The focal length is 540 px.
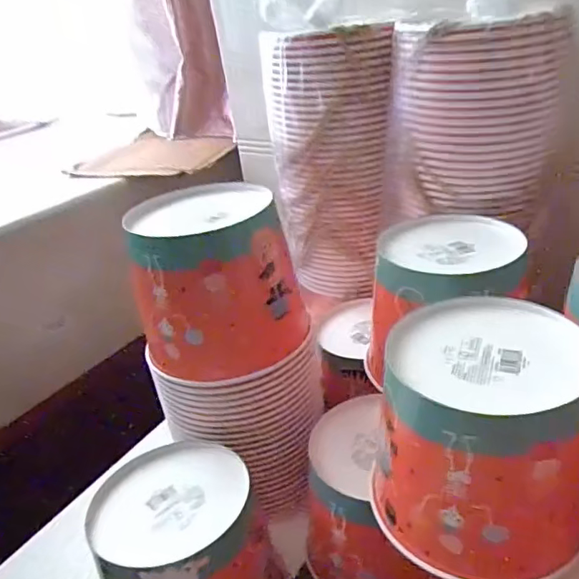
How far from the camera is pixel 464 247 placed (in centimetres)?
50.2

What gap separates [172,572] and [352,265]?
41.2 cm

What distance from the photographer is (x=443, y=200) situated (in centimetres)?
56.6

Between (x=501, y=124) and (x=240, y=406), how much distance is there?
1.189 ft

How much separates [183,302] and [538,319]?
0.278 metres

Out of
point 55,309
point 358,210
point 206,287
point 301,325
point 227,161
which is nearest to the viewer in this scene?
point 206,287

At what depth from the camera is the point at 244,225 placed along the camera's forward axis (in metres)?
0.462

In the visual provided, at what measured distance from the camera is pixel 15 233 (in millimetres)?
840

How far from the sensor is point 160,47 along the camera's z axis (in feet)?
4.072

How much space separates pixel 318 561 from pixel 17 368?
603mm

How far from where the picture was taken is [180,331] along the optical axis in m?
0.475

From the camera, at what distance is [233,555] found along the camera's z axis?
0.423 metres

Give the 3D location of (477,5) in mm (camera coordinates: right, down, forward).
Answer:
(174, -261, 509)

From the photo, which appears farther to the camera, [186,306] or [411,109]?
[411,109]

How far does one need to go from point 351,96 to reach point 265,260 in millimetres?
234

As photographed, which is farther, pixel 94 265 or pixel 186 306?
pixel 94 265

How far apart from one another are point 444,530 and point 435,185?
352mm

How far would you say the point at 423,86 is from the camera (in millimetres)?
532

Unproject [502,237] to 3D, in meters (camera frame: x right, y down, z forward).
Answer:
(0.196, -0.048, 0.492)

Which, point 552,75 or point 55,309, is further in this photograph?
point 55,309

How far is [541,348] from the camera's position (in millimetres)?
344

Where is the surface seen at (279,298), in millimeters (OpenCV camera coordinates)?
(-8, 9, 493)

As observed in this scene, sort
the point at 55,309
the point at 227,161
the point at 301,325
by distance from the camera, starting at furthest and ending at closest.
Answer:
the point at 227,161 > the point at 55,309 > the point at 301,325
